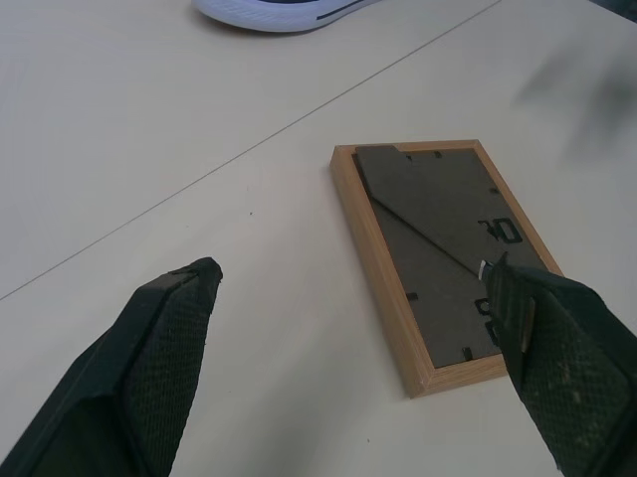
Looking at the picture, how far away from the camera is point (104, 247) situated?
227 mm

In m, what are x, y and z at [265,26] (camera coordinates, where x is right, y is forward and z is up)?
(-0.050, 0.361, 0.199)

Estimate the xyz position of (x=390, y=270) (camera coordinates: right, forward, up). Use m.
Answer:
(0.040, 0.220, -0.017)

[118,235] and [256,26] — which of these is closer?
[118,235]

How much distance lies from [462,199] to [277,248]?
126 millimetres

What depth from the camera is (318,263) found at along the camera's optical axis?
0.242 m

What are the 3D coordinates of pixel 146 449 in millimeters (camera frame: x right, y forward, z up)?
(-28, 63, -34)

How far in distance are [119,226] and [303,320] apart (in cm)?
12.5

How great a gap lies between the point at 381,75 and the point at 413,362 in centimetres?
27.7

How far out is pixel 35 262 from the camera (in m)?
0.215

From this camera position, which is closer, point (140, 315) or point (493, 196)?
point (140, 315)

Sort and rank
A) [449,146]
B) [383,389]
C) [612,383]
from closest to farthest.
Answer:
[612,383], [383,389], [449,146]

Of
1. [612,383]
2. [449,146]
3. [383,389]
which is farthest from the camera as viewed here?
[449,146]

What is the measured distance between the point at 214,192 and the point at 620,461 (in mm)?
241

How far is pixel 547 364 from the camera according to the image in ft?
0.239

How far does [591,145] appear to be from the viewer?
361 millimetres

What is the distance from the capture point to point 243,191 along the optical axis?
26.5cm

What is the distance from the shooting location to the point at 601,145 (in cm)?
36.4

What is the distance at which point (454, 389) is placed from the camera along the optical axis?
0.212 metres

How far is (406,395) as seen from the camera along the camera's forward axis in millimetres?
206

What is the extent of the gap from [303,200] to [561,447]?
0.710 feet

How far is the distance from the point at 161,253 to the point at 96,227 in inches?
1.74

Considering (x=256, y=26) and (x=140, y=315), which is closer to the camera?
(x=140, y=315)
